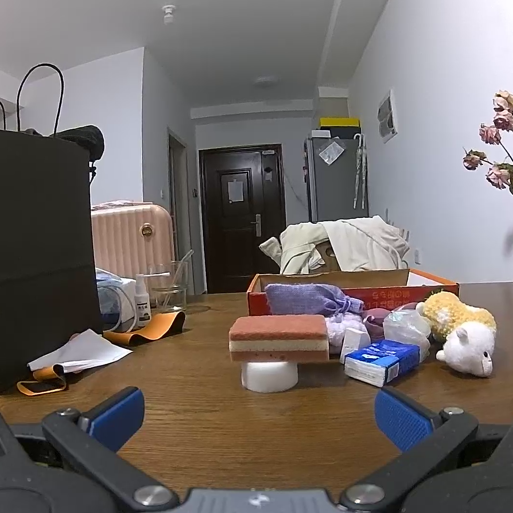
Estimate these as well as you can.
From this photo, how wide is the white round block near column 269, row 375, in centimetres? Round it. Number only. 3
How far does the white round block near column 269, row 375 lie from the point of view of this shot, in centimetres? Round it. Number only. 35
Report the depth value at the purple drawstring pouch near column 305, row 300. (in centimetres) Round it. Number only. 46
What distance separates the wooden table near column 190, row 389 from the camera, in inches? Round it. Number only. 15
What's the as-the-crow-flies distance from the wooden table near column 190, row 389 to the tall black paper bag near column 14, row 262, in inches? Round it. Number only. 11
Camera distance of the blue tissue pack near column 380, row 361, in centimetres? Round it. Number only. 35
